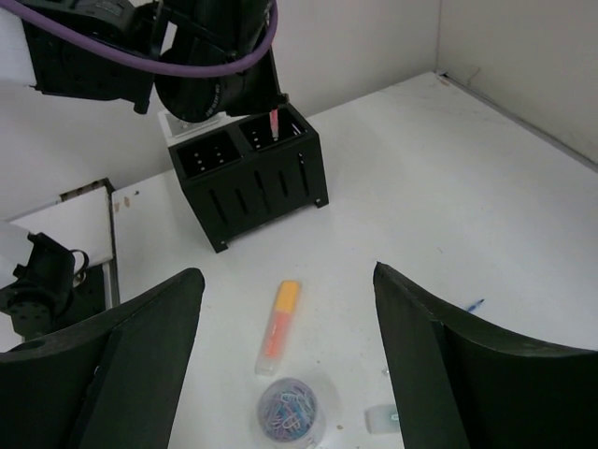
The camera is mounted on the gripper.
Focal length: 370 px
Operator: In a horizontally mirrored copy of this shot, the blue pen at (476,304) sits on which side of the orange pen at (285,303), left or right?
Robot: Left.
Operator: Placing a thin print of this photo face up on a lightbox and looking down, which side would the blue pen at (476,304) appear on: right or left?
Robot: Right.
